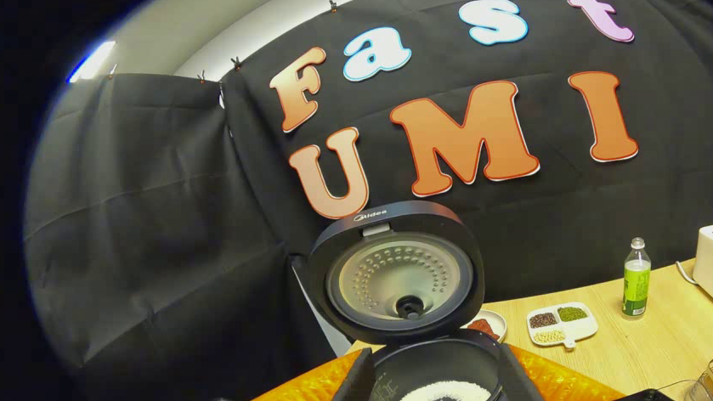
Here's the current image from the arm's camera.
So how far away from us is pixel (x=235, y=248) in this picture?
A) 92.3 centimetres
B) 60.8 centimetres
A
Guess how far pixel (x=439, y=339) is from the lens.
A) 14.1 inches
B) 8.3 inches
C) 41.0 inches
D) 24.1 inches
A
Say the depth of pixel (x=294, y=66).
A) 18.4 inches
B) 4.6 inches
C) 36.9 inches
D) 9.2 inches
C
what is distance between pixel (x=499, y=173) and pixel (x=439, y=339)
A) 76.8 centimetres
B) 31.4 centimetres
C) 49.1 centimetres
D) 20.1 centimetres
C
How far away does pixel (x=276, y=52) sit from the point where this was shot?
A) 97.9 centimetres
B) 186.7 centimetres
A
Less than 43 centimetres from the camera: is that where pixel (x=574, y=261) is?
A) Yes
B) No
B
